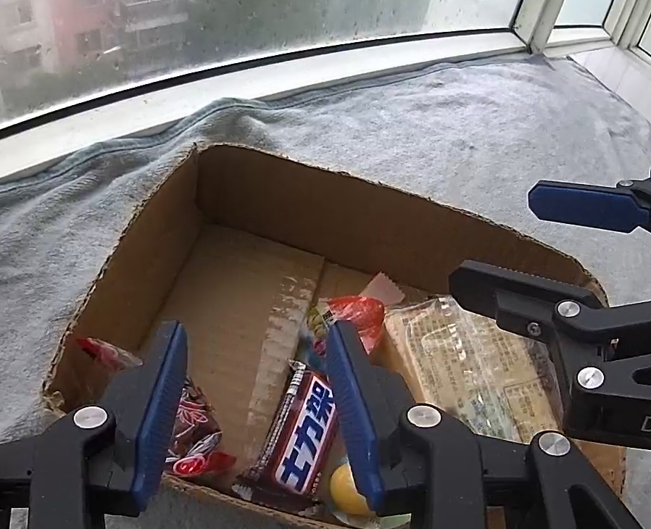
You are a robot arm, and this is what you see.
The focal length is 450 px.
**Question:** If I'm looking through this camera, how far away is the blue-and-red chocolate bar located at (302, 440)?
**Answer:** 18.6 cm.

**Question:** The spot at (575, 119) is how far from the camera?
**Answer:** 52.1 cm.

**Question:** How far does the camera sit from the red-wrapped snack located at (193, 425)?
**Answer:** 15.6 cm.

**Question:** From where this photo was taken, how far away is the spot at (198, 325)?
**Answer:** 22.9 cm.

**Question:** Seen from the camera, which is farther off, the spot at (349, 26) or the spot at (491, 388)?
**Answer:** The spot at (349, 26).

**Question:** Can you tell how far the cardboard box located at (150, 237) is from the camera?
**Answer:** 20.5 cm.

**Question:** How much distance lies between the red-wrapped snack located at (193, 425) and the spot at (575, 119), point to point?
**Answer:** 59.5 cm.

**Question:** More than 20 cm between the camera and the spot at (437, 116)? Answer yes or no.
**Answer:** Yes.

